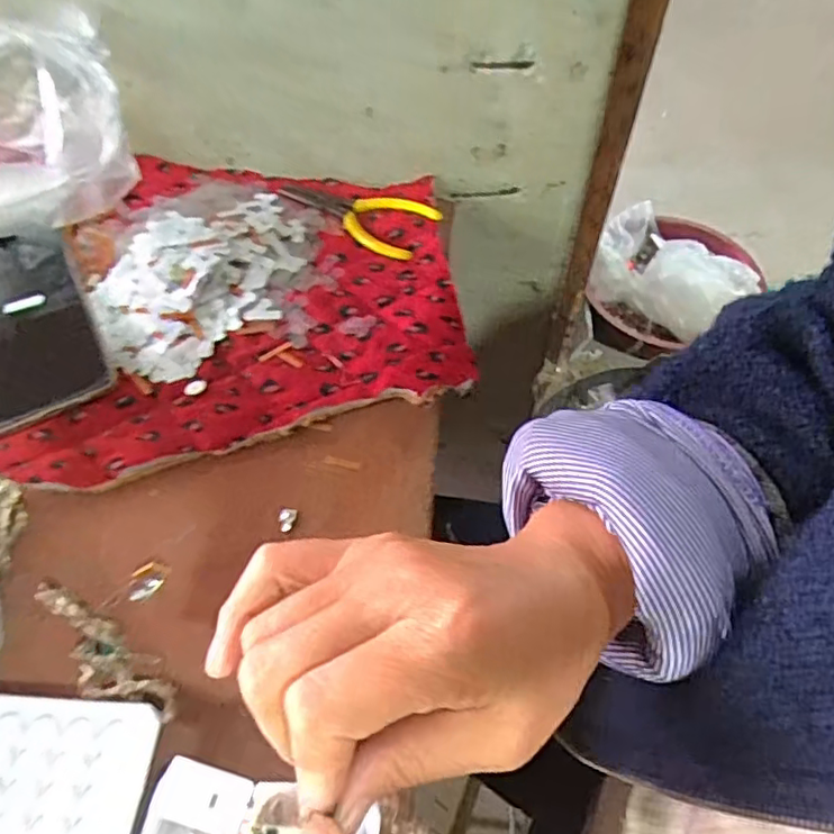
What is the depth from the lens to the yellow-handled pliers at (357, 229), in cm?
49.9
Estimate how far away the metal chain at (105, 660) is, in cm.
31.3
